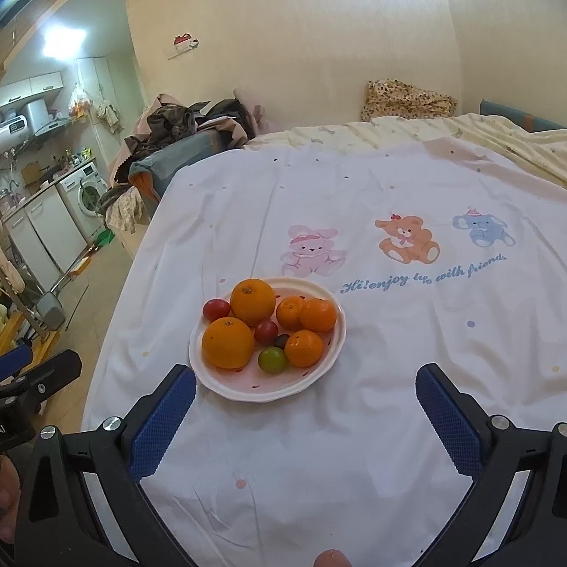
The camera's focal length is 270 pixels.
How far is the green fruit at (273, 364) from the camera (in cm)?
30.9
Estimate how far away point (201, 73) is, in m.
1.17
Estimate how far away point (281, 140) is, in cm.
94.4
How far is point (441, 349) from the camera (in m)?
0.27
